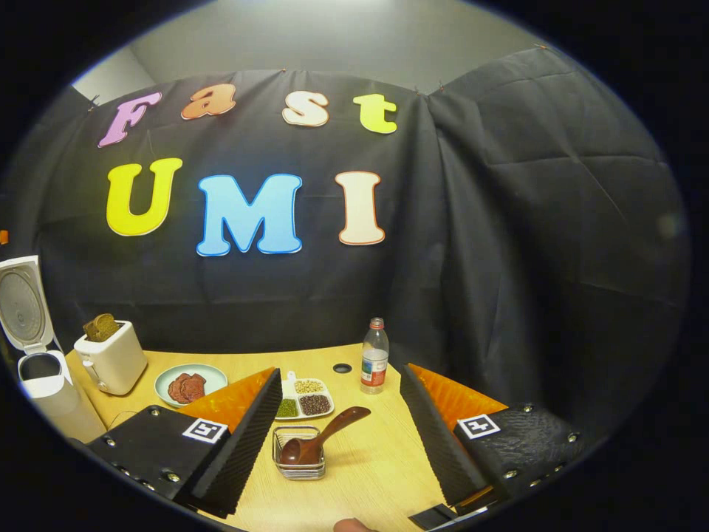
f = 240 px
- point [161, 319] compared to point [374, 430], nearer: Point [374, 430].
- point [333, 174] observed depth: 801 millimetres.
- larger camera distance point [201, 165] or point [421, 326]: Point [421, 326].
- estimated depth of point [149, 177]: 544 millimetres.
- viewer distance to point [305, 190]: 769 millimetres.
